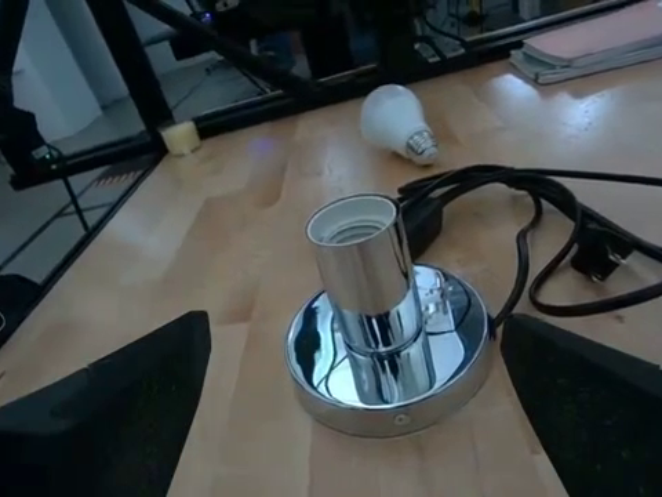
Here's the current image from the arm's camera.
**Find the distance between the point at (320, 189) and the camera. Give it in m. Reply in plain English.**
Looking through the camera, the point at (320, 189) is about 0.424 m away.

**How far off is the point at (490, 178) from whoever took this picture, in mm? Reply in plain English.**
Looking through the camera, the point at (490, 178) is about 311 mm away.

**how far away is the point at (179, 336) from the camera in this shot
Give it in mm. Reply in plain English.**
From the viewpoint of this photo, the point at (179, 336) is 94 mm away.

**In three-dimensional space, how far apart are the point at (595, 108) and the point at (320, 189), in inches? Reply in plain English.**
The actual distance between the point at (595, 108) and the point at (320, 189) is close to 10.2 in.

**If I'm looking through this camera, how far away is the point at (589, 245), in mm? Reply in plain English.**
Along the camera's viewing axis, the point at (589, 245) is 233 mm out.

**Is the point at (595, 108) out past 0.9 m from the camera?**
No.

